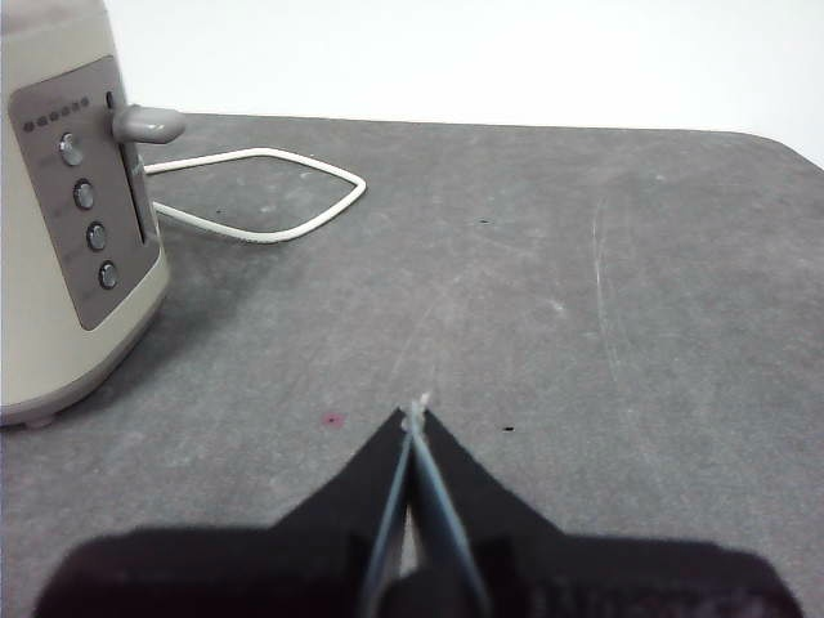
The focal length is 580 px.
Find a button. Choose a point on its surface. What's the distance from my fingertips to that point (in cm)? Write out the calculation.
Where the fingertips would meet: at (421, 419), depth ≈ 13.4 cm
Button: at (71, 149), depth ≈ 24.8 cm
Ahead = object depth - fingertip depth = 24.8 - 13.4 = 11.4 cm
Right of the fingertips ≈ -14.9 cm
Down from the fingertips ≈ -9.3 cm
Total distance = sqrt(ahead^2 + right^2 + down^2) = sqrt(11.4^2 + (-14.9)^2 + (-9.3)^2) = 20.9 cm
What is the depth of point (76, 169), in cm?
25.2
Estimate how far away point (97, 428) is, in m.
0.279
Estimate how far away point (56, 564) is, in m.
0.221
